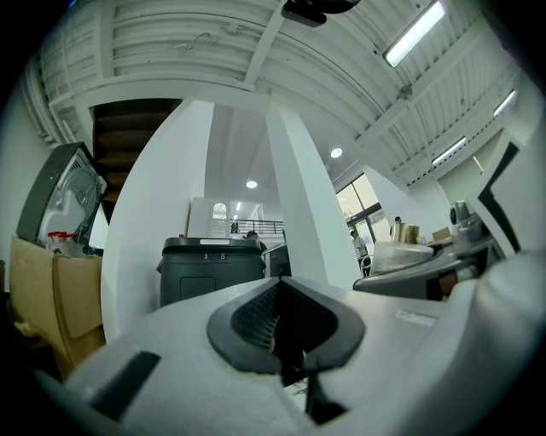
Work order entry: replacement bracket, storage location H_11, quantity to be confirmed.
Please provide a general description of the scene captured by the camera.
The photo shows a bright indoor space with white walls, a white ribbed ceiling and several lights, seen through a wide-angle lens. A dark gripper is at the bottom centre, with a dark container beyond it. Cardboard and a machine with a round opening are on the left, and assorted items rest on a surface on the right.
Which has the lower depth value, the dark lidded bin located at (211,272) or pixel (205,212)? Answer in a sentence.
The dark lidded bin located at (211,272) is closer to the camera.
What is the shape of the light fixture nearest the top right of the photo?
It is a long, narrow rectangle.
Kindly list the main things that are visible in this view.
Gripper, dark container, cardboard, white pillar, ceiling lights, windows
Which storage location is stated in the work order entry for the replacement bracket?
H_11
